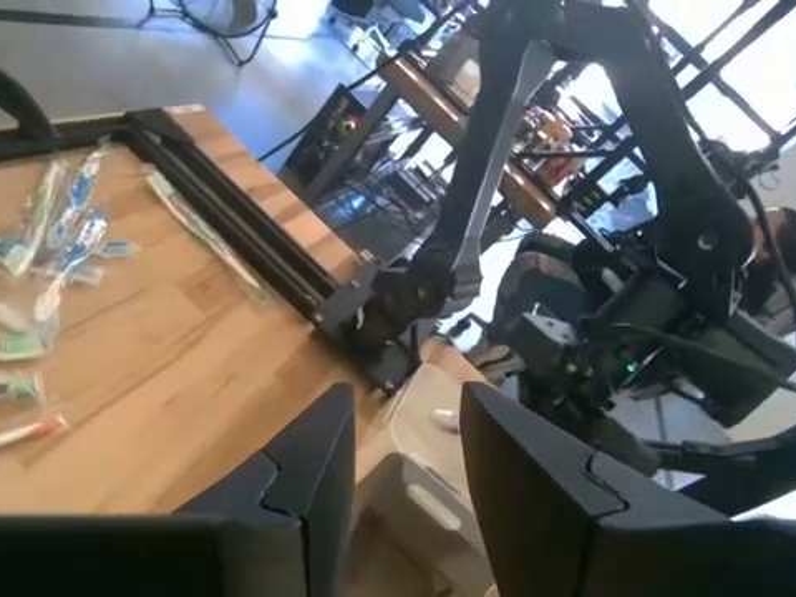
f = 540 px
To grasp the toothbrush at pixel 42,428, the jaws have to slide left.
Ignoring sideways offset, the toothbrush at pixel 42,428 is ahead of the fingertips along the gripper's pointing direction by 21.7 centimeters.
